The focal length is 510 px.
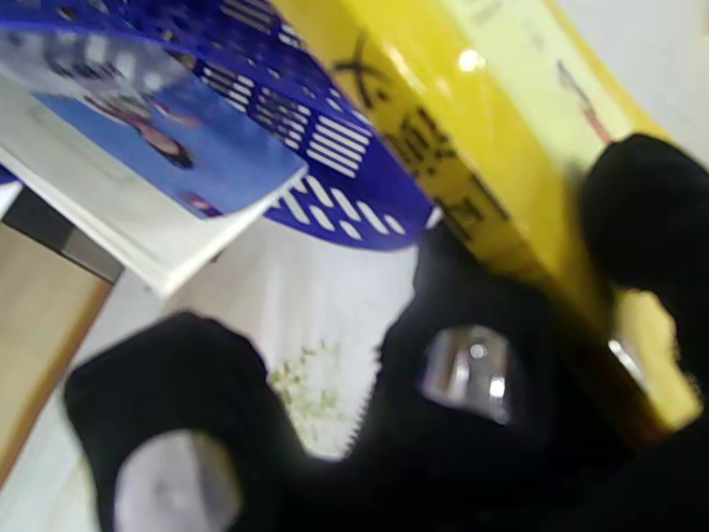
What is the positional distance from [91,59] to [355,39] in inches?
11.19

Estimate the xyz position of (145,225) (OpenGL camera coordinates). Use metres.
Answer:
(-0.100, 0.020, -0.260)

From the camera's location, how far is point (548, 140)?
0.093 meters

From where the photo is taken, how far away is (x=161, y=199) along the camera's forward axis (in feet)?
0.886

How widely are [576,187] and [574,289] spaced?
0.025 metres

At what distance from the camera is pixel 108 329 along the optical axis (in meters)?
0.591

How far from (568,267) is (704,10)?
0.590 meters

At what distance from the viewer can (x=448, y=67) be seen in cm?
8.1

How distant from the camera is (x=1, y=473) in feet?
1.956

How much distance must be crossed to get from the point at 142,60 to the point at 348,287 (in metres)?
0.303

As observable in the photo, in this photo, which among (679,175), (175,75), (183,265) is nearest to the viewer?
(679,175)

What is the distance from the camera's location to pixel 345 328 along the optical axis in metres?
0.558

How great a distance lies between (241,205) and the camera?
0.981 feet

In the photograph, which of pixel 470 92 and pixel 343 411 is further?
pixel 343 411

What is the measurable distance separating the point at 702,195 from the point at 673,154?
12mm

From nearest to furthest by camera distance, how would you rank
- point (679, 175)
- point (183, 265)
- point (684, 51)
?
point (679, 175)
point (183, 265)
point (684, 51)

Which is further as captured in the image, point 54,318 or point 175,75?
point 54,318

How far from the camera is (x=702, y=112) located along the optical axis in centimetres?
48.5

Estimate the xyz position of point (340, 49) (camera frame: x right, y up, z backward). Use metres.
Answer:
(-0.002, 0.032, -0.075)

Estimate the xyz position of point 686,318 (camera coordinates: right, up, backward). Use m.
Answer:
(0.046, -0.007, -0.066)

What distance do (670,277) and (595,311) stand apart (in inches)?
0.52

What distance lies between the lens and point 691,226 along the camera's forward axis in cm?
6.7
